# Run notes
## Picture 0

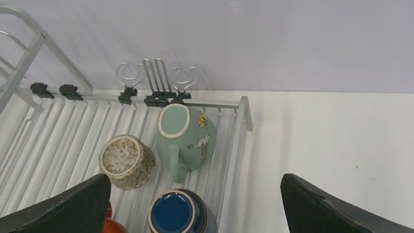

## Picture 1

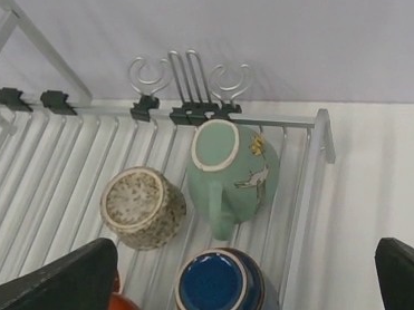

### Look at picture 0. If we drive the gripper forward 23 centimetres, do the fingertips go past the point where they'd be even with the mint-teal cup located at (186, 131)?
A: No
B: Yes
B

